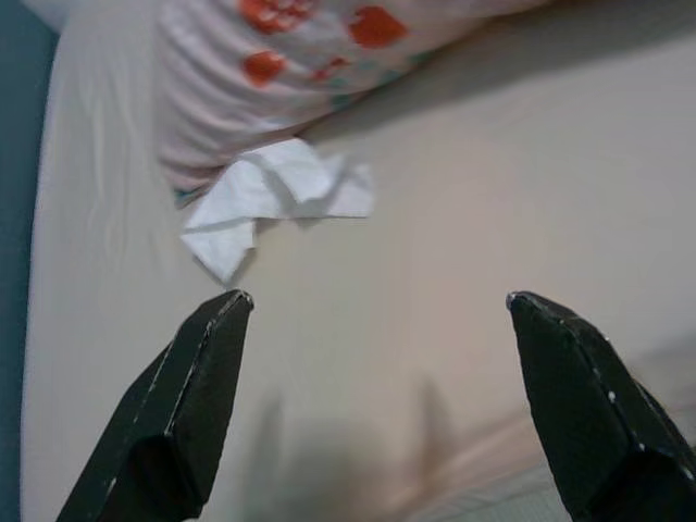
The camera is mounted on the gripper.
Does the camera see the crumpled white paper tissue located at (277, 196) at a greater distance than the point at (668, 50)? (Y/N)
Y
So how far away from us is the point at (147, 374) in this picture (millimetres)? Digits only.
76
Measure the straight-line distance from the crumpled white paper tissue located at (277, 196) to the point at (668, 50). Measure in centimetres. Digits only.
22.8
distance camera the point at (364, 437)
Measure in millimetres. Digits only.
229
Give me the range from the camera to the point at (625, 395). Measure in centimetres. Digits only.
7.1
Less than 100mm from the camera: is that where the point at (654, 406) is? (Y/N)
Y
